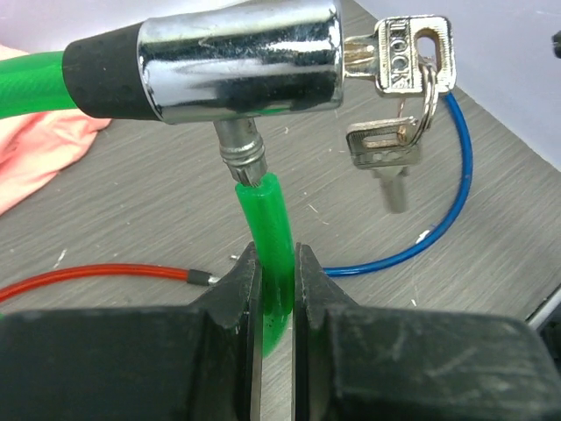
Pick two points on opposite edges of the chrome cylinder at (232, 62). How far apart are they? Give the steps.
Actual size ≈ 3.9 cm
Opposite edges: (140, 71), (341, 52)
Size in the image = √((341 − 140)² + (71 − 52)²) = 202 px
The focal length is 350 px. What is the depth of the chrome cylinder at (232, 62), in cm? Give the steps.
Depth = focal length × actual size ÷ size in the image = 350 × 3.9 ÷ 202 = 6.8 cm
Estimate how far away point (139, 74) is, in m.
0.07
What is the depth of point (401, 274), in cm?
43.1
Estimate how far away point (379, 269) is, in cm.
42.9
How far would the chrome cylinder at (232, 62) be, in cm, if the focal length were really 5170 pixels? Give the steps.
Depth = focal length × actual size ÷ size in the image = 5170 × 3.9 ÷ 202 = 99.8 cm
